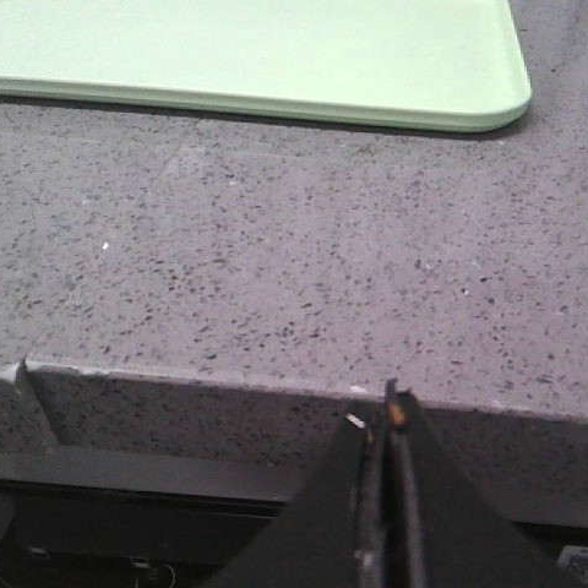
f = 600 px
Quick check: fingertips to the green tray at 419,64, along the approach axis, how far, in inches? About 11.3 in
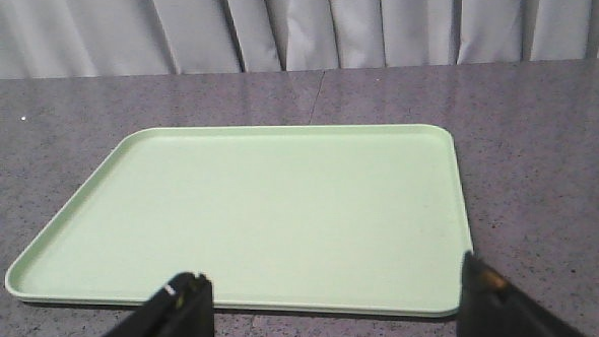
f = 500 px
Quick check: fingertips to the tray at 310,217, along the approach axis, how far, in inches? About 12.2 in
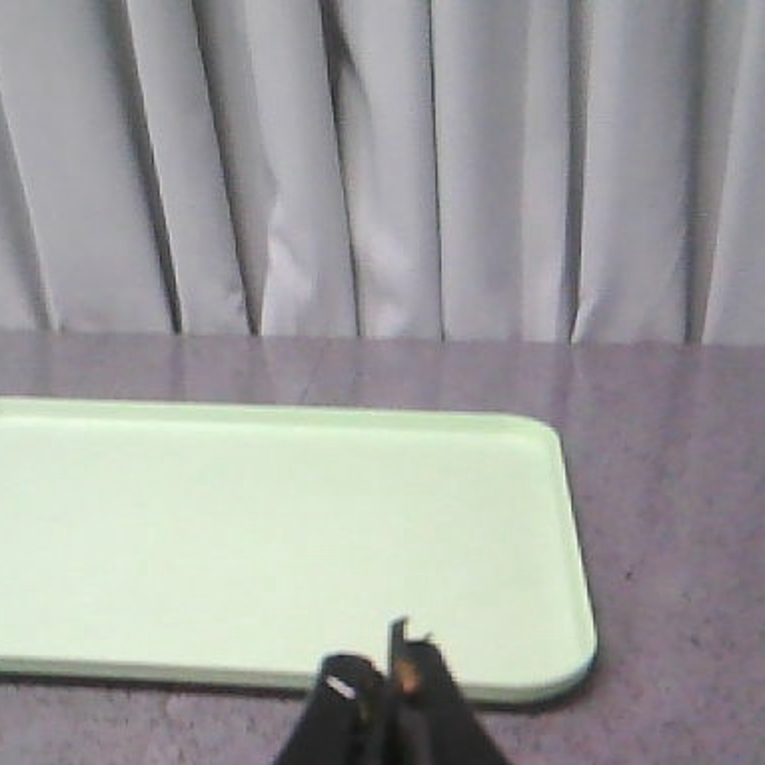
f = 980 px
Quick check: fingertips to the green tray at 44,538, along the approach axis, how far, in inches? About 13.3 in
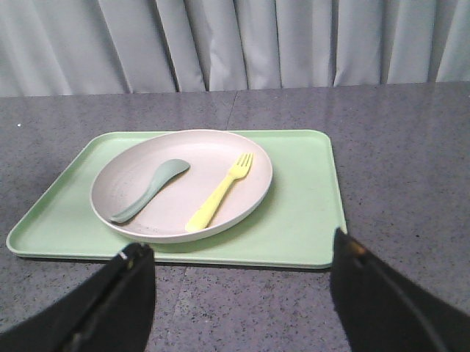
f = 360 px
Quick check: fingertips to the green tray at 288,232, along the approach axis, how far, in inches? About 9.8 in
